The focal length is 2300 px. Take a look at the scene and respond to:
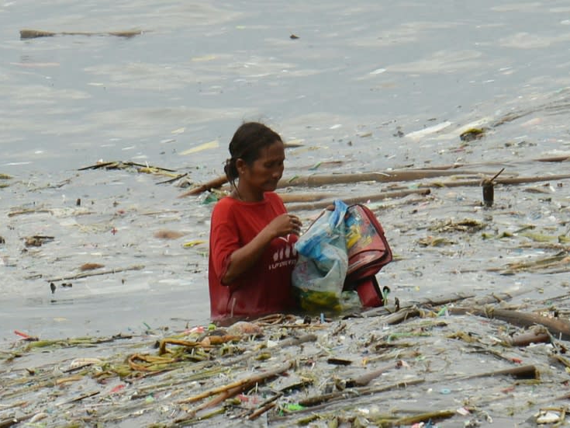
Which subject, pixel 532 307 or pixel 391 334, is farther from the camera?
pixel 532 307

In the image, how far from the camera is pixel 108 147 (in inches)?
1028

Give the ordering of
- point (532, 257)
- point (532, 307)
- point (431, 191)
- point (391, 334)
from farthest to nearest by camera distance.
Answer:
point (431, 191) → point (532, 257) → point (532, 307) → point (391, 334)

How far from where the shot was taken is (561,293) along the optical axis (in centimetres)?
1179

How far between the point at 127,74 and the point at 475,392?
81.1 feet

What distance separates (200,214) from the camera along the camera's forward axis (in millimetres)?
19249

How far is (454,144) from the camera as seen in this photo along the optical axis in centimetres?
2245

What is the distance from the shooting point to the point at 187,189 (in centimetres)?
2126

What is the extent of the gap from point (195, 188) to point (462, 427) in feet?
43.9

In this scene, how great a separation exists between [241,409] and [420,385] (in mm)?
620

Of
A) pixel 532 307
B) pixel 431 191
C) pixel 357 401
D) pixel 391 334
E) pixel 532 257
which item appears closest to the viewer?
pixel 357 401

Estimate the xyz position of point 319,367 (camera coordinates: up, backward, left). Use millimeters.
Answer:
(-570, -8531, -129)

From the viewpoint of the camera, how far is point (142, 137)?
2698cm

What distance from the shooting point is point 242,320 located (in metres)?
11.5

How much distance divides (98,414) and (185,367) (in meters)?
1.02

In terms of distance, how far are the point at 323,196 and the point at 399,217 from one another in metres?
1.78

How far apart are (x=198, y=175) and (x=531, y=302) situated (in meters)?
11.8

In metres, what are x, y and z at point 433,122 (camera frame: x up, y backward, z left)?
(0.99, -25.00, -1.62)

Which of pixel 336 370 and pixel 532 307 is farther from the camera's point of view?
pixel 532 307

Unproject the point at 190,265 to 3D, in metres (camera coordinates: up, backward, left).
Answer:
(-0.36, -16.22, 0.67)

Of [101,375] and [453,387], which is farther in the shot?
[101,375]

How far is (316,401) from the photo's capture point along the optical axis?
7.75m

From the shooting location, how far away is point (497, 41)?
32534mm
